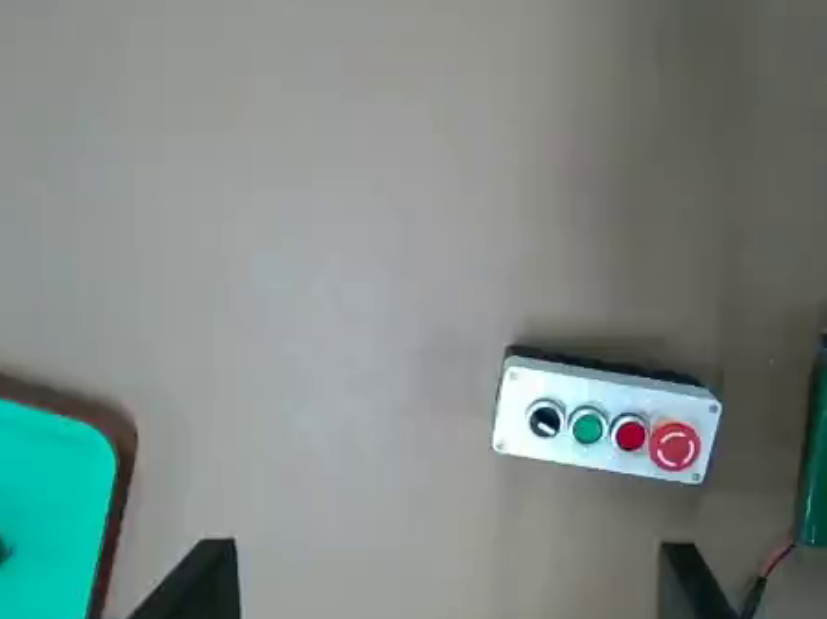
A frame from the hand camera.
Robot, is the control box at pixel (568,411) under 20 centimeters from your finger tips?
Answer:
No.
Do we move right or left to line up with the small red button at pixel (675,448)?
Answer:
Right.
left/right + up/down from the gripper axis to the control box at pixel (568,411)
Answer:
6.1 centimeters to the right; 6.9 centimeters down.
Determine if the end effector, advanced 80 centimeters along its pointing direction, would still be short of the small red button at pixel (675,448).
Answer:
No.
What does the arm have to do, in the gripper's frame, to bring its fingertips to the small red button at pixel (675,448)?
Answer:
14.2 centimeters to the right; 9.5 centimeters down; 38.2 centimeters forward.
